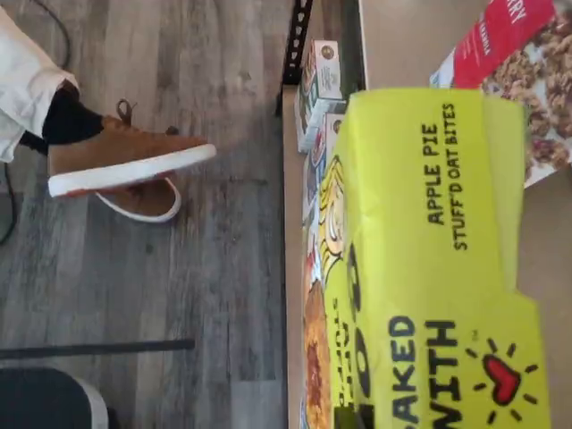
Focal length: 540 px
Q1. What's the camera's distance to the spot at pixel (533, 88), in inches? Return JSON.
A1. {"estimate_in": 11.9}

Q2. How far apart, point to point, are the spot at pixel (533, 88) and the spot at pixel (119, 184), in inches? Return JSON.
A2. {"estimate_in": 32.5}

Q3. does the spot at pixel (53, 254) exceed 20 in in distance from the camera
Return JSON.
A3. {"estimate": true}

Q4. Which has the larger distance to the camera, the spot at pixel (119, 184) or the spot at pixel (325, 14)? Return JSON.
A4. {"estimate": "spot at pixel (325, 14)"}

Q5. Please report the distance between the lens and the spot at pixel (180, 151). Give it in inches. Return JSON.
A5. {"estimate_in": 38.5}

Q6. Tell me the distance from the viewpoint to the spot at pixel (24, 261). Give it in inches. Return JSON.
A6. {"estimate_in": 42.1}

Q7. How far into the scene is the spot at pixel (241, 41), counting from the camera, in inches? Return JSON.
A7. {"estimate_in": 52.7}

